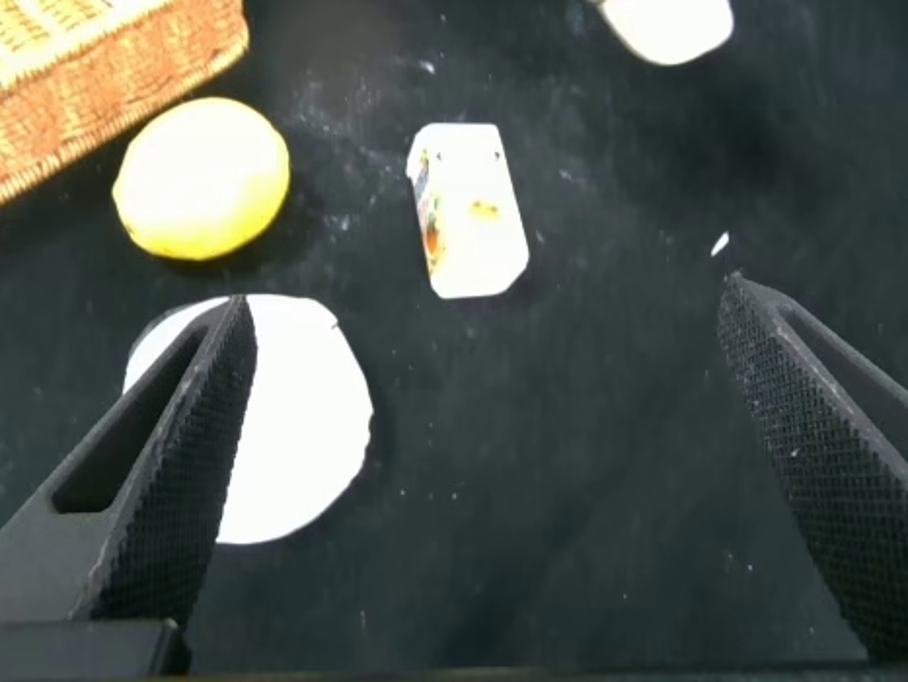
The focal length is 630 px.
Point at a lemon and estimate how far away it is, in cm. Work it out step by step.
Pixel: (199, 191)
Opposite edges: (121, 220), (281, 140)
Size in the image = √((281 - 121)² + (220 - 140)²) = 179 px
Real size ≈ 7.8 cm
Depth = focal length · real size / size in the image = 630 · 7.8 / 179 = 27.5 cm
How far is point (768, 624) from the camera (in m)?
0.311
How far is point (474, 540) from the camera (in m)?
0.290
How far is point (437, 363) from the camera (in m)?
0.317
